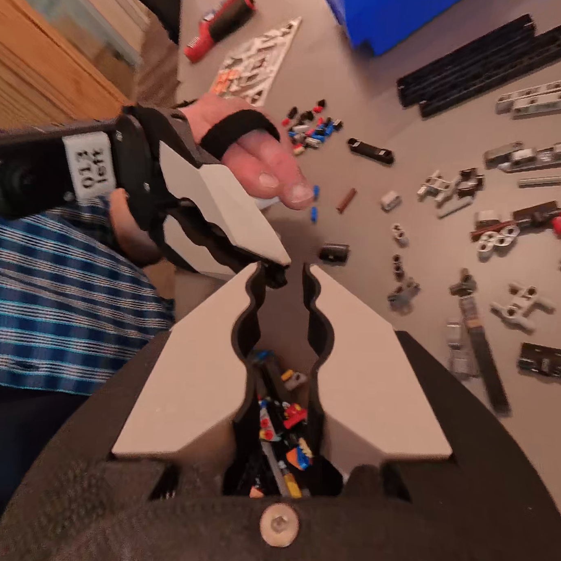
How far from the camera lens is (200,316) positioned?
3.91 inches

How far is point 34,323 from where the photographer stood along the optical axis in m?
0.26

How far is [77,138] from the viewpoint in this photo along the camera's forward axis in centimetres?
20.6

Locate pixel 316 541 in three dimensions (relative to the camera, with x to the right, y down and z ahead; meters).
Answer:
(0.005, 0.038, 0.046)

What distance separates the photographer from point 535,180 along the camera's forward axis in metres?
0.21

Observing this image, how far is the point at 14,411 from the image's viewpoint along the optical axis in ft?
0.76

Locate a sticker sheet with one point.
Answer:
[257, 64]

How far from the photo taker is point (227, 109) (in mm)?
212

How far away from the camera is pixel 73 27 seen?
3.53 metres

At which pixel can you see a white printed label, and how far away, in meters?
(90,165), 0.220 meters

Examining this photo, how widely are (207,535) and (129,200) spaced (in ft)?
0.77

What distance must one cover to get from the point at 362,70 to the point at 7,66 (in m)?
0.53

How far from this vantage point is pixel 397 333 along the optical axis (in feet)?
0.30

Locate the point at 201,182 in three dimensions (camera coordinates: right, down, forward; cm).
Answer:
(-4.0, -4.8, 16.8)

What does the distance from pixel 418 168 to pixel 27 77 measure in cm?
61.4
